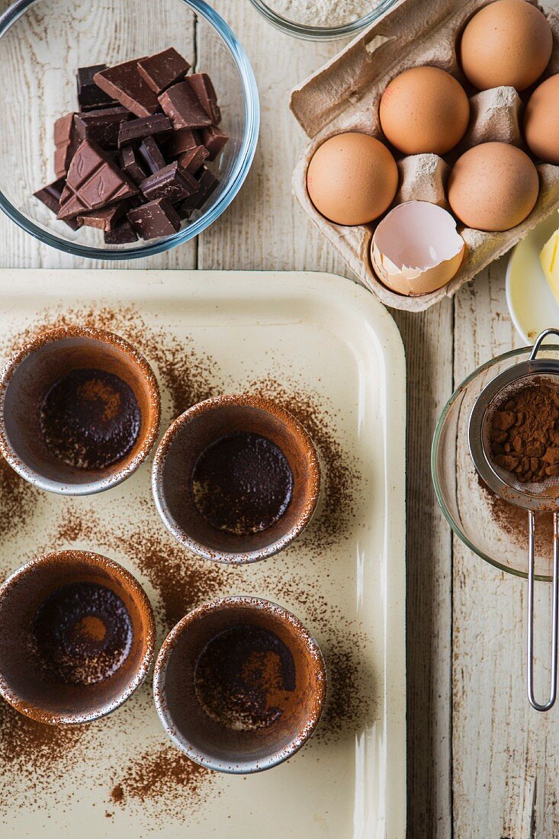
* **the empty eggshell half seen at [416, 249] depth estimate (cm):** 47.9
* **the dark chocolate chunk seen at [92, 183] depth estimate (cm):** 47.7
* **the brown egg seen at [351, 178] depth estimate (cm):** 46.2
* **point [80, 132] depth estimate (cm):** 48.3
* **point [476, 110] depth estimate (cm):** 47.3
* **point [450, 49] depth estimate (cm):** 47.2
